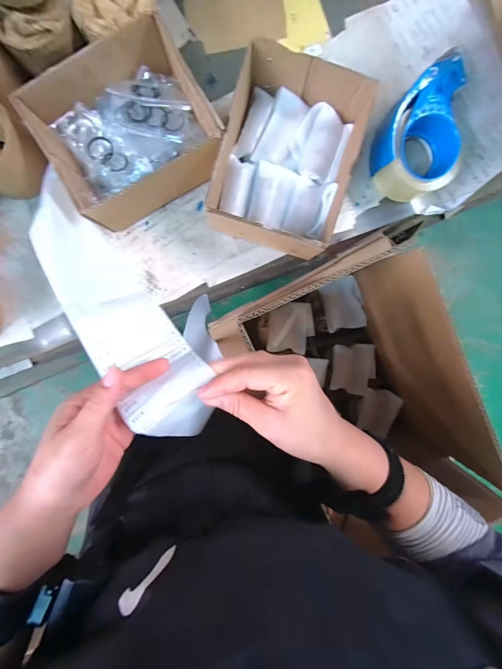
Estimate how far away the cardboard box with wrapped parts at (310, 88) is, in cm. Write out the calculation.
Edges: (317, 57), (257, 244)
Physical span ≈ 25.6 cm
Span in pixels = sqrt((317 - 257)^2 + (244 - 57)^2) = 196 px
Focal length ≈ 300 px
Depth = focal length * physical span / span in pixels = 300 * 25.6 / 196 = 39.2 cm
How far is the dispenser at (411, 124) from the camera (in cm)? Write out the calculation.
Edges: (437, 59), (429, 193)
Physical span ≈ 18.1 cm
Span in pixels = sqrt((437 - 429)^2 + (193 - 59)^2) = 134 px
Depth = focal length * physical span / span in pixels = 300 * 18.1 / 134 = 40.5 cm
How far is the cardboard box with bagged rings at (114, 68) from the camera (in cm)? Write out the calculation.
Edges: (79, 51), (170, 202)
Physical span ≈ 22.0 cm
Span in pixels = sqrt((170 - 79)^2 + (202 - 51)^2) = 176 px
Depth = focal length * physical span / span in pixels = 300 * 22.0 / 176 = 37.5 cm
